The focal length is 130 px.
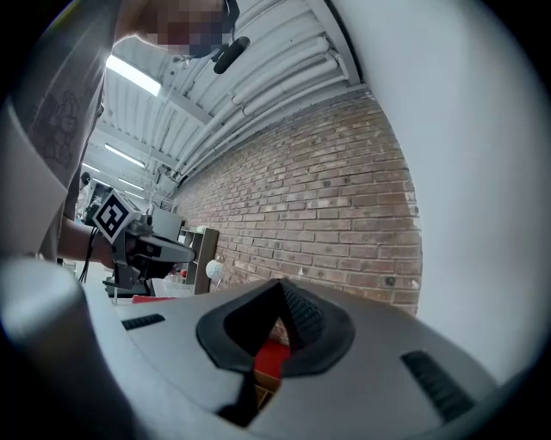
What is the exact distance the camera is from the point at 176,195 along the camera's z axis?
3.326m

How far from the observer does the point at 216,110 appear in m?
1.458

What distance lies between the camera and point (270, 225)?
0.831 metres

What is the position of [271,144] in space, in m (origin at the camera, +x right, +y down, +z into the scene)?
(-0.084, -0.667, 1.129)

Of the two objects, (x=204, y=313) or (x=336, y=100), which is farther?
(x=336, y=100)

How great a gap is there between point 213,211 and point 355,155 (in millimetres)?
1439

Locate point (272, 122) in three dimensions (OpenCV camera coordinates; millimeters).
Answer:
(-92, -1061, 1288)

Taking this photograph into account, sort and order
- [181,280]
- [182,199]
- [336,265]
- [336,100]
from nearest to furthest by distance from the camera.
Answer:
1. [336,265]
2. [336,100]
3. [181,280]
4. [182,199]

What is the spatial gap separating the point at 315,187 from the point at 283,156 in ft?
1.415

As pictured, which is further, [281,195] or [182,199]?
[182,199]

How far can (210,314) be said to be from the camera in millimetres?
47

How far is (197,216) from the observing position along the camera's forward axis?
5.411ft

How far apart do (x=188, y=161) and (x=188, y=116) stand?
3.425 ft

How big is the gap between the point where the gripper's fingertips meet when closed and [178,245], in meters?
0.204

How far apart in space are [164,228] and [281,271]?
2015 millimetres

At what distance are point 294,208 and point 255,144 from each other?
0.994 meters

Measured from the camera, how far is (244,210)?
1.035 meters

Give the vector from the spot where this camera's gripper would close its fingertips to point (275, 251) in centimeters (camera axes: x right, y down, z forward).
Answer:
(-2.5, 16.0, 64.7)

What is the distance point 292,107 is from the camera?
1095 millimetres

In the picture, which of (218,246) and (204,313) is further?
(218,246)

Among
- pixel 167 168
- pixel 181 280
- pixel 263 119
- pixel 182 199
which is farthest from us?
pixel 167 168

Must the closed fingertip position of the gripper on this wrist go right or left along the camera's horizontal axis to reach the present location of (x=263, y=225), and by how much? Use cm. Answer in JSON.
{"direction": "left", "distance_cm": 11.2}

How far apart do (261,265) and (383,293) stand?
65.9 cm

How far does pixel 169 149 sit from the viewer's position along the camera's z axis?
2259 mm

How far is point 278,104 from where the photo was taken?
1.035 metres

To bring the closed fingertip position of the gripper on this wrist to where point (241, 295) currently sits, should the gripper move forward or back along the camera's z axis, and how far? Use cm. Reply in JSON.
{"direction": "back", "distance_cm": 3.5}

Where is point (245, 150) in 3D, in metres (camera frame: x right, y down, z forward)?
(-0.407, -0.762, 1.402)
